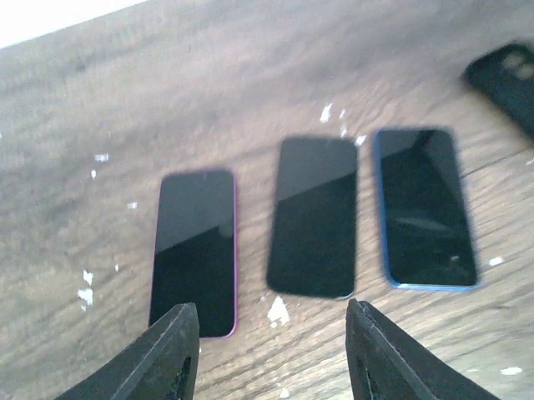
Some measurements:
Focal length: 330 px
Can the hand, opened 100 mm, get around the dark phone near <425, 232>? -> Yep
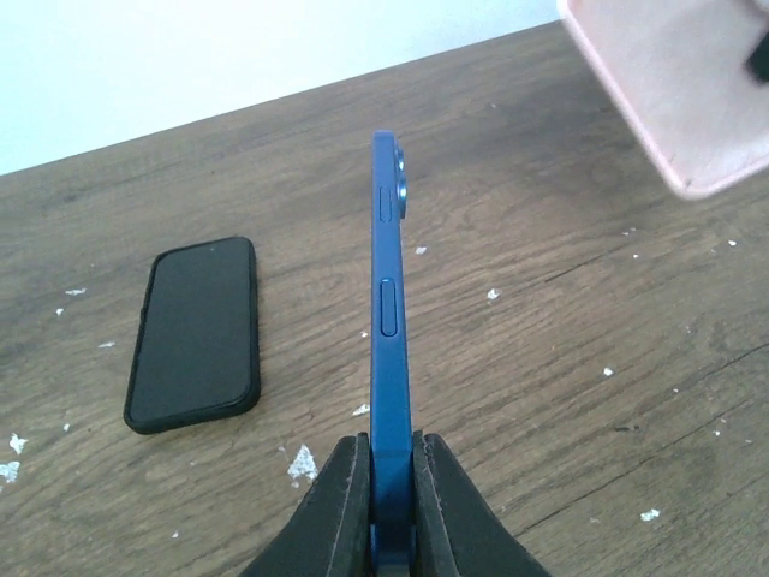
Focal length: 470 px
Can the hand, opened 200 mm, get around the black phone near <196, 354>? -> Yep
